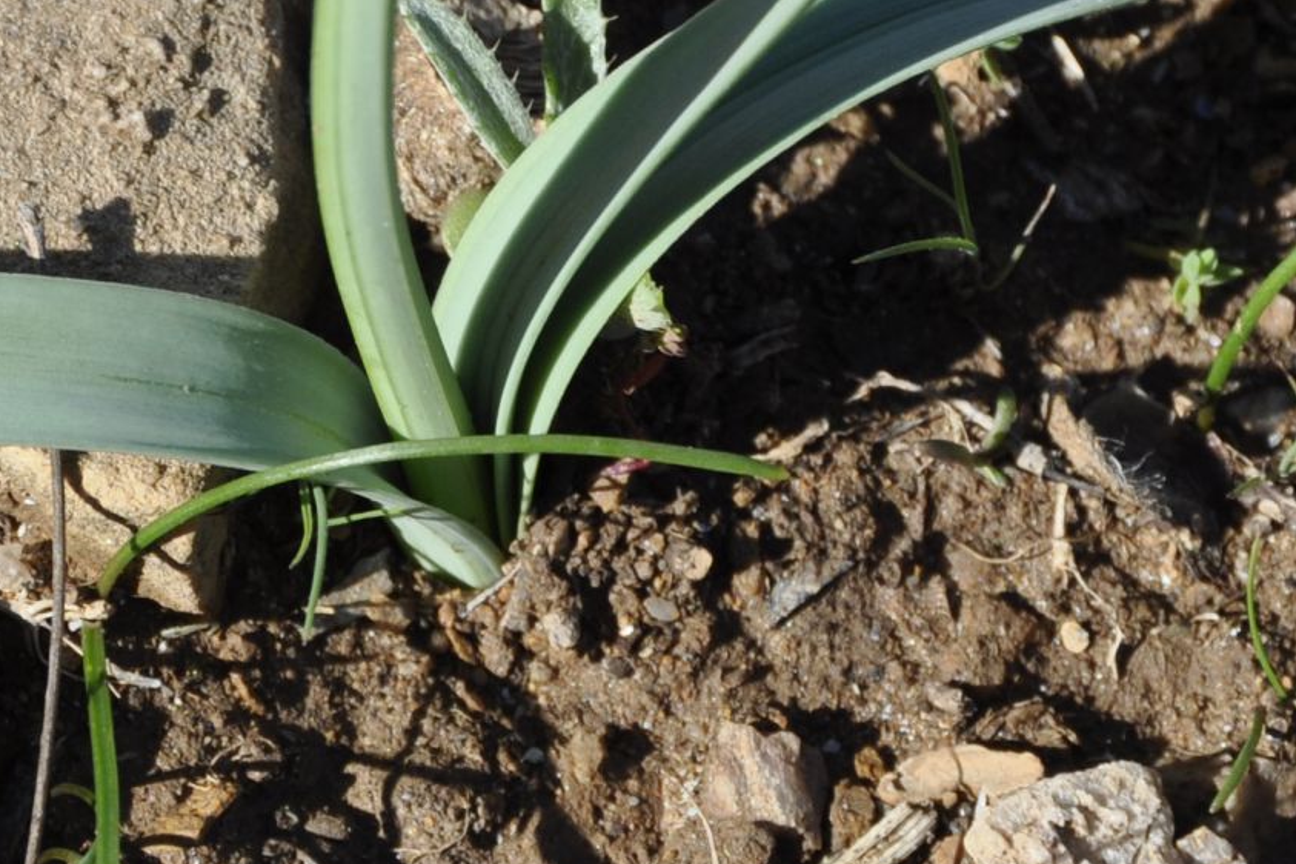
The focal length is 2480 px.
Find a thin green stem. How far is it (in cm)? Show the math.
Pixel: (425, 455)
Edge pixels: (102, 569), (786, 471)
Size in pixels = sqrt((786 - 102)^2 + (569 - 471)^2) = 691 px
Actual size ≈ 8.8 cm
Distance = focal length * actual size / size in pixels = 2480 * 8.8 / 691 = 31.6 cm
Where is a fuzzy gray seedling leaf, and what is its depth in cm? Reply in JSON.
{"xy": [571, 23], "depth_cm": 34.3}
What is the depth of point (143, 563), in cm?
34.9
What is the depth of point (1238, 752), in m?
0.359
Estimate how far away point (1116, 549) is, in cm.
37.4
